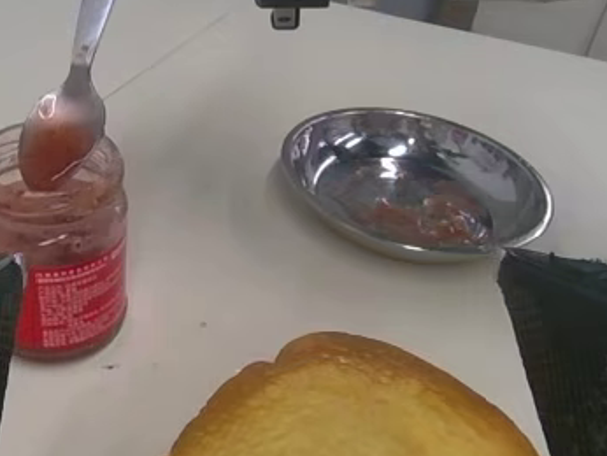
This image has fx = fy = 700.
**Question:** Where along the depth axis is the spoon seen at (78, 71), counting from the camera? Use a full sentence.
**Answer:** In camera coordinates, the spoon seen at (78, 71) has a depth of 234mm.

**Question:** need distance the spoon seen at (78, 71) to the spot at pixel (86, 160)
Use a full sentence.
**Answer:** Measured point to point, the spoon seen at (78, 71) and the spot at pixel (86, 160) are 32mm apart.

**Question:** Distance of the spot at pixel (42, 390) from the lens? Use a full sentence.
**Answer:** The camera sees the spot at pixel (42, 390) at a depth of 245mm.

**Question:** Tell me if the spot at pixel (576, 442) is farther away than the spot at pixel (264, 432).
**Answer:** No.

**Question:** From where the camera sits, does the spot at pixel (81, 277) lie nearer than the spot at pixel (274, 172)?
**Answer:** Yes.

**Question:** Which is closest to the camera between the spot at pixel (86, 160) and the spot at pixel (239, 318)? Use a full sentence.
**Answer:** Of the spot at pixel (86, 160) and the spot at pixel (239, 318), the camera is closer to the spot at pixel (86, 160).

